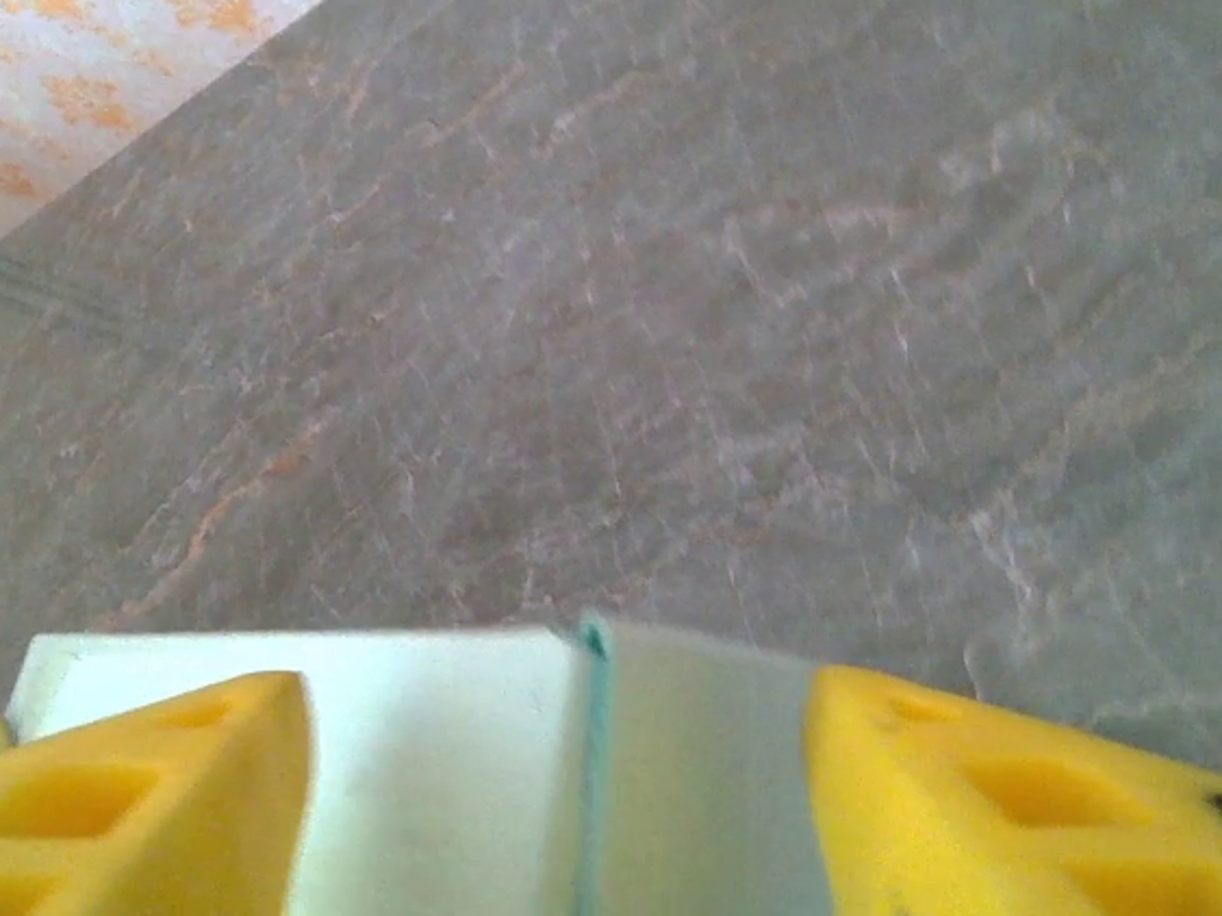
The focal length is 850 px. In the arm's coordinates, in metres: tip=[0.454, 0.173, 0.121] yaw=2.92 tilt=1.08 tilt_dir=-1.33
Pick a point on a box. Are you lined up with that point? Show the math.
Box: at (437, 743)
Going straight down, the gripper lands at: (556, 707)
Error right in the picture ≈ -0.010 m
Error up in the picture ≈ -0.003 m
Picture right, in the arm's axes = (cos(yaw), sin(yaw)) = (cos(2.92), sin(2.92)) = (-0.976, 0.220)
Picture up, in the arm's axes = (-sin(yaw), cos(yaw)) = (-0.220, -0.976)
Move = error right × picture right + error up × picture up = -0.010 × (-0.976, 0.220) + (-0.003) × (-0.220, -0.976) = (0.010, 0.001) m
Target = tip + move = (0.454, 0.173) + (0.010, 0.001) = (0.464, 0.174) m
Length of the move = √(0.010² + 0.001²) = 0.010 m
Lined up (within 0.02 m)? 0.010 < 0.02, so yes
